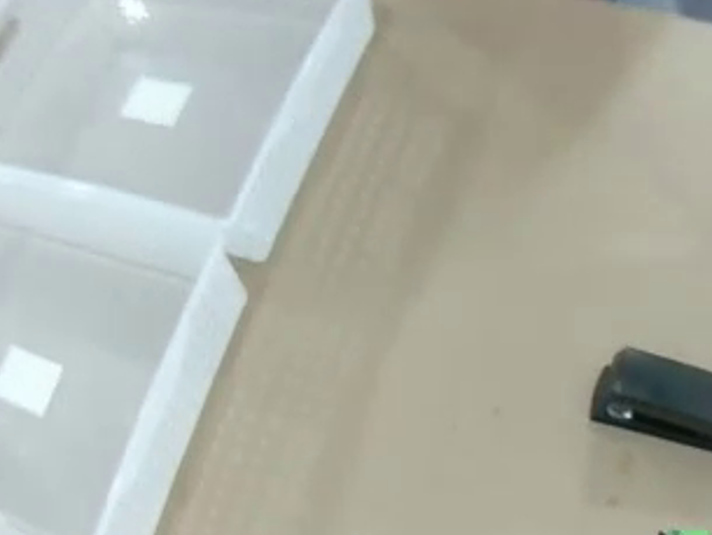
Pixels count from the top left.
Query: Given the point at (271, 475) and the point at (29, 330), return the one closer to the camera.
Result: It's the point at (271, 475).
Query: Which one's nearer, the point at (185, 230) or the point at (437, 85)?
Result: the point at (185, 230)
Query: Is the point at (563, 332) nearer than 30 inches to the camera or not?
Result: Yes
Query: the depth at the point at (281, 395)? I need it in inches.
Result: The camera is 19.5 inches from the point at (281, 395).
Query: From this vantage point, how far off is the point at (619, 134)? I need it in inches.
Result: Somewhere near 20.2 inches.
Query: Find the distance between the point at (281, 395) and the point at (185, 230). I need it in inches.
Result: That's roughly 4.4 inches.
